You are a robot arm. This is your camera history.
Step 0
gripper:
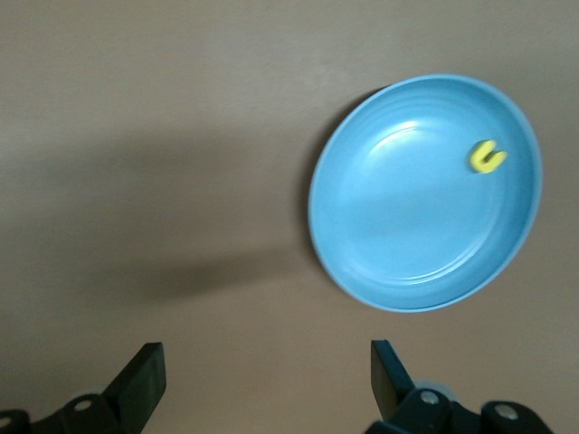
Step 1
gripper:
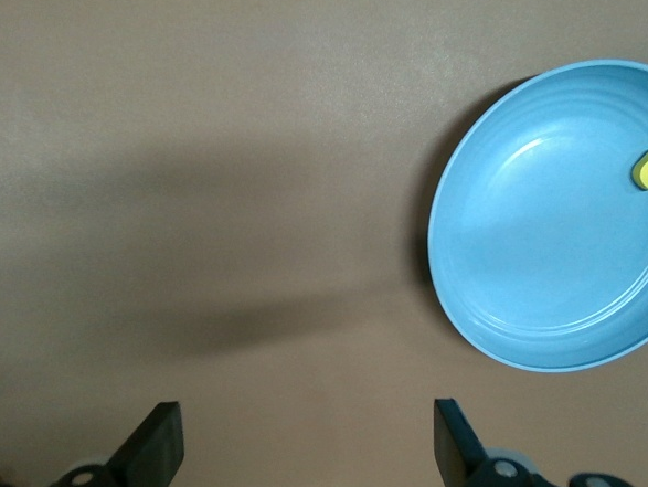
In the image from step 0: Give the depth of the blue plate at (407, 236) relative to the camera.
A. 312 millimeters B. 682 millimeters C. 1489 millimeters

A.

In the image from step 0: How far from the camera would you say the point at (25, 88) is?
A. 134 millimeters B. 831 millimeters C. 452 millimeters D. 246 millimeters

D.

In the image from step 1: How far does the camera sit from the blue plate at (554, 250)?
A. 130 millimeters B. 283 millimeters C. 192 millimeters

B.

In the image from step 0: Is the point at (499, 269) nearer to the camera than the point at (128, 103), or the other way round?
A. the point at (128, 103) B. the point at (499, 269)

A.

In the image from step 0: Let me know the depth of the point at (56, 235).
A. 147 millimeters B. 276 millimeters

B.

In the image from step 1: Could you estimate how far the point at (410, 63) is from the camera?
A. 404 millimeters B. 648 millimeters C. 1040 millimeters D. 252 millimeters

D.

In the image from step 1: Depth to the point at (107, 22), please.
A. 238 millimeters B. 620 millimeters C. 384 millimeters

A.

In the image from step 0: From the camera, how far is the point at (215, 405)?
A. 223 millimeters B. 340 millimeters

B.

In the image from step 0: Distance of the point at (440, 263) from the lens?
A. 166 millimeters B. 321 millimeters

B.

